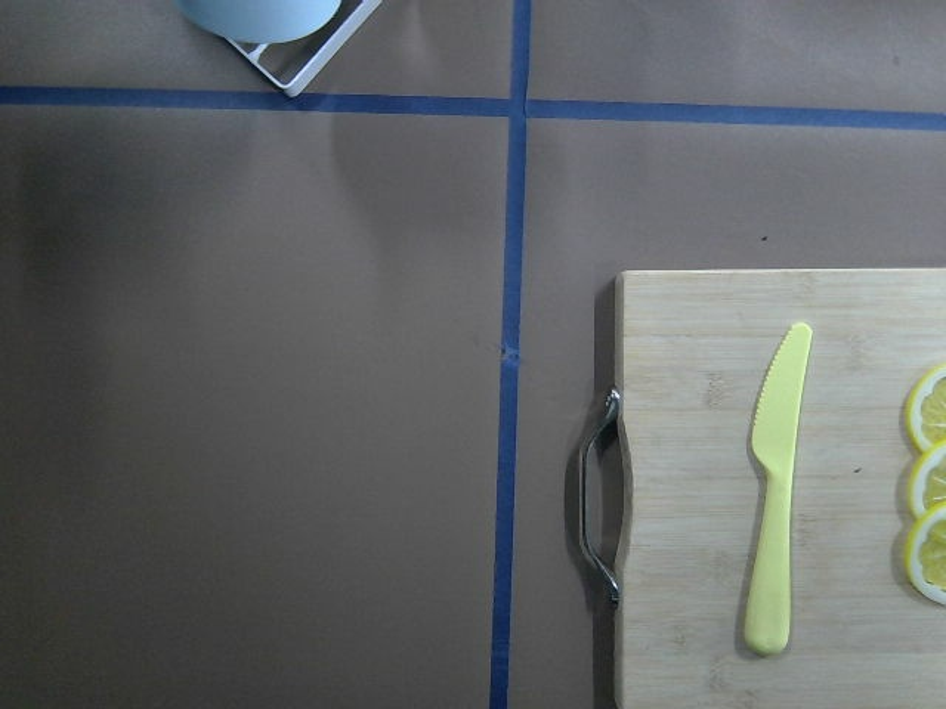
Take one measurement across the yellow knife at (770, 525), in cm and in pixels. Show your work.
Real span ≈ 16.4 cm
Opposite edges: (761, 653), (784, 336)
Span in the image = √((784 − 761)² + (653 − 336)²) = 318 px
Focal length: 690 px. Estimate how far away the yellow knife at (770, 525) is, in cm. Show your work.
Distance from the camera = focal length × real span / span in the image = 690 × 16.4 / 318 = 35.6 cm
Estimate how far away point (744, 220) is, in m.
0.371
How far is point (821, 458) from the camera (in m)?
0.360
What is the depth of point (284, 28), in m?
0.272
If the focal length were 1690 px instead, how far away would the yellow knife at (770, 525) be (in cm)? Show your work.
Distance from the camera = focal length × real span / span in the image = 1690 × 16.4 / 318 = 87.2 cm
